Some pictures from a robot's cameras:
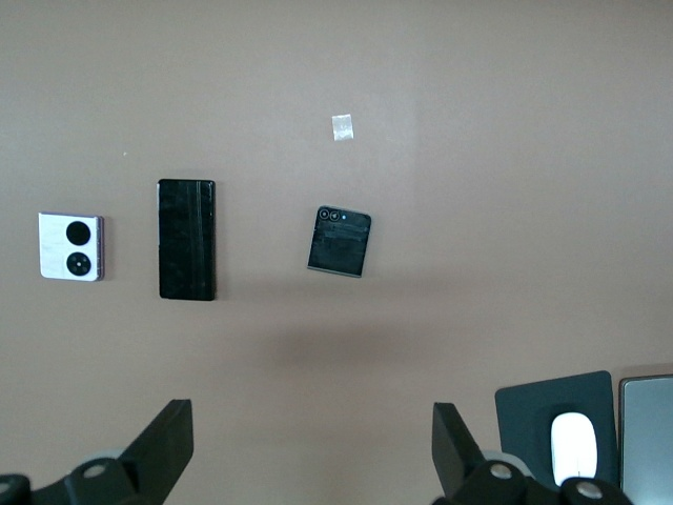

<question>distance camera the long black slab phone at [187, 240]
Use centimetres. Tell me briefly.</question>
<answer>52.2 cm, roughly.</answer>
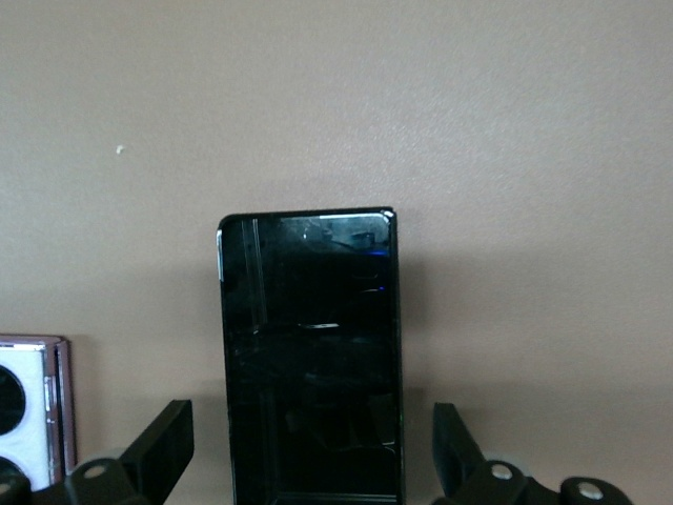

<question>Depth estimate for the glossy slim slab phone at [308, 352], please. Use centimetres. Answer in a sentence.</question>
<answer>It's roughly 15.1 cm from the lens.</answer>
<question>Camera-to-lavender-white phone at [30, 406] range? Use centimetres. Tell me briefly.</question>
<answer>Around 17.1 cm.</answer>
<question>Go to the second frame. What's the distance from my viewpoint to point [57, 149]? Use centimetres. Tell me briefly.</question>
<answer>Roughly 17.4 cm from the viewpoint.</answer>
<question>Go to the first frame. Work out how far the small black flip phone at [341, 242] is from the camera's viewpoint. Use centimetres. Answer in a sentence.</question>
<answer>The camera is 52.5 cm from the small black flip phone at [341, 242].</answer>
